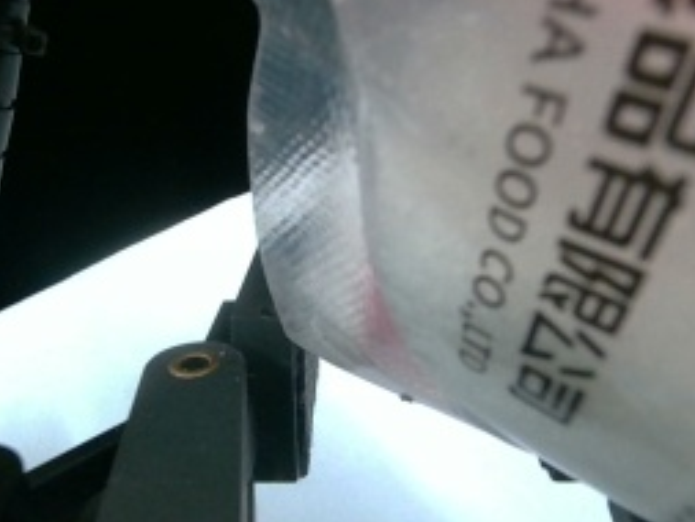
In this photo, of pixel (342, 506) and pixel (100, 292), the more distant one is pixel (100, 292).
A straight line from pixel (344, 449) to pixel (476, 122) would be 22 centimetres long.
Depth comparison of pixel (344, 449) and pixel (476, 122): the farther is pixel (344, 449).
